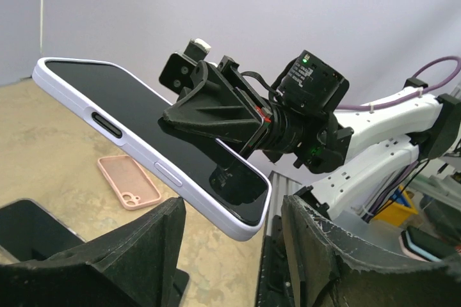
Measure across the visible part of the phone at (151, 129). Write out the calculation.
Actual span ~ 14.7 cm
Edge pixels: (60, 58), (264, 219)
Span in pixels = sqrt((264 - 60)**2 + (219 - 58)**2) = 260 px
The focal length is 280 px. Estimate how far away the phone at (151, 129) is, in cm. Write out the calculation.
Depth = focal length * actual span / span in pixels = 280 * 14.7 / 260 = 15.8 cm
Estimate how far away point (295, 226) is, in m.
0.12
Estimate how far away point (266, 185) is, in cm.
19.6
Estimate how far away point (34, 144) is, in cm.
53.7
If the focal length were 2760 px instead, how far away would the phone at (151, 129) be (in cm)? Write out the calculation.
Depth = focal length * actual span / span in pixels = 2760 * 14.7 / 260 = 156.0 cm
